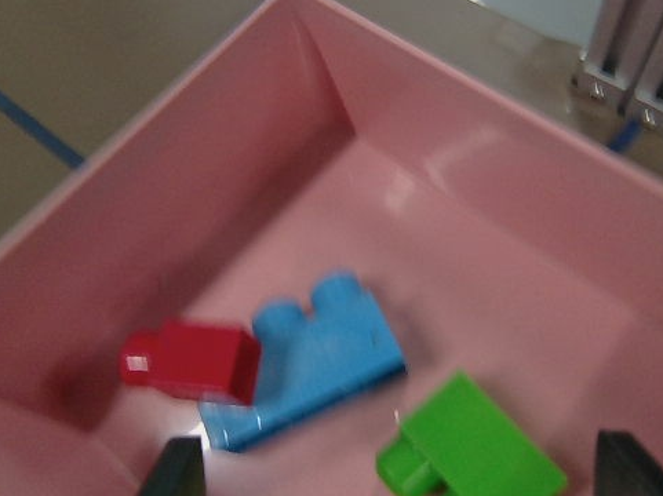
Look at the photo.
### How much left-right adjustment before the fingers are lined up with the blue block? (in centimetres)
left 2.4 cm

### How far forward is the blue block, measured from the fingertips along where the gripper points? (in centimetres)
13.3 cm

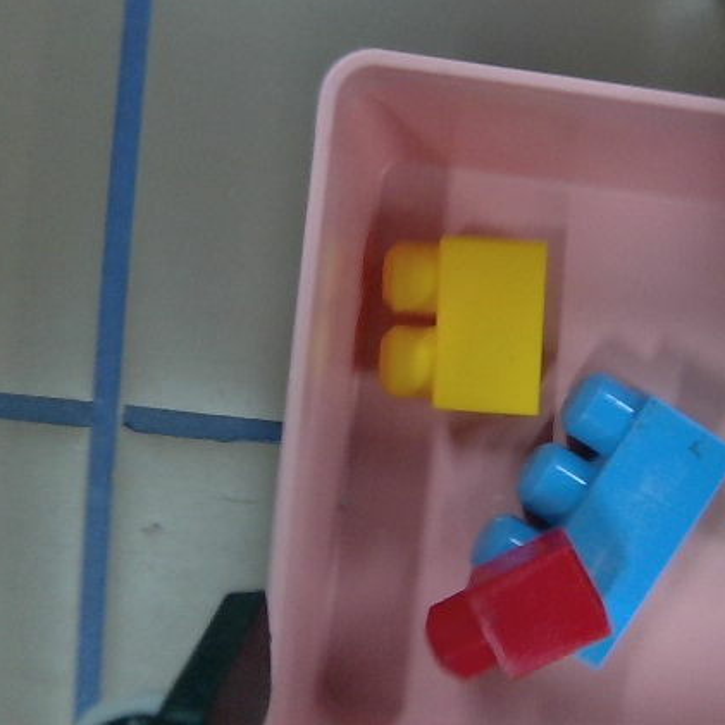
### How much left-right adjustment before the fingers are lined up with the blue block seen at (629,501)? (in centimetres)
right 4.9 cm

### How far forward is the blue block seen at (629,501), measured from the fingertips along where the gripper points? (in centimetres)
12.3 cm

